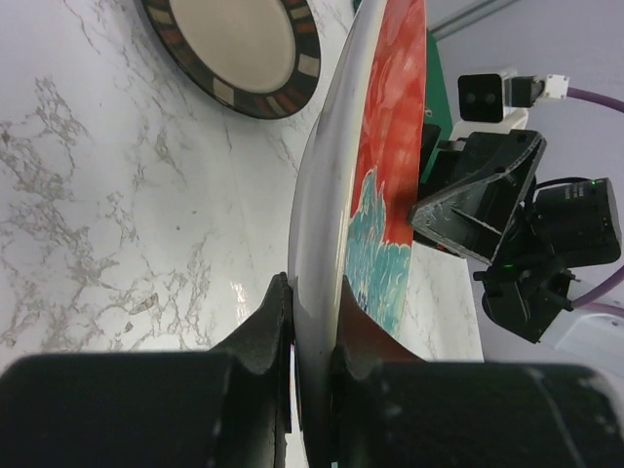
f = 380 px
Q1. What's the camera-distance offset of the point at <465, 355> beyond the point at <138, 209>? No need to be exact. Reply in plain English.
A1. About 16 inches.

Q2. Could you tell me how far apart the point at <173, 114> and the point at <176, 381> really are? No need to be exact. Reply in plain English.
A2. About 14 inches, straight-line.

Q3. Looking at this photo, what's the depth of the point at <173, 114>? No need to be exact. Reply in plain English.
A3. The depth is 14 inches.

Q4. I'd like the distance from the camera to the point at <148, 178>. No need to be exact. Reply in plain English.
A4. The depth is 13 inches.

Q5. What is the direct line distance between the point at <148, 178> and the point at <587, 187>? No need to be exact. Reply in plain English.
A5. They're about 14 inches apart.

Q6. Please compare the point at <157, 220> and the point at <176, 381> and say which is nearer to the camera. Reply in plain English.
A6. The nearer one is the point at <176, 381>.

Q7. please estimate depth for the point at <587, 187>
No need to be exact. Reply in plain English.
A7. Close to 12 inches.

